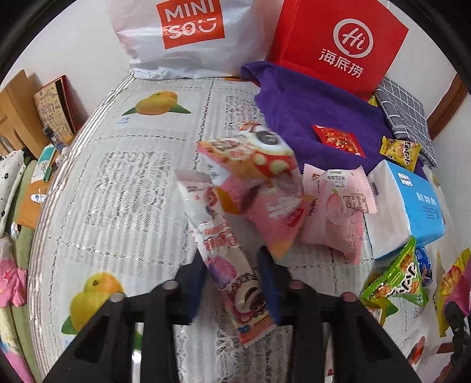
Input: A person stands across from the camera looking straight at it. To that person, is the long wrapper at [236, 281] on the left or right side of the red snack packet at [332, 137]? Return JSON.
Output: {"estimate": "right"}
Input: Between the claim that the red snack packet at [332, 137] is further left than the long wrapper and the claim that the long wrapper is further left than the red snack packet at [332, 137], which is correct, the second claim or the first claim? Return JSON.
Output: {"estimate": "the second claim"}
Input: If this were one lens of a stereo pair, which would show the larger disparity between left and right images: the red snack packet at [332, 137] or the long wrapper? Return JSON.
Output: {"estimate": "the long wrapper"}
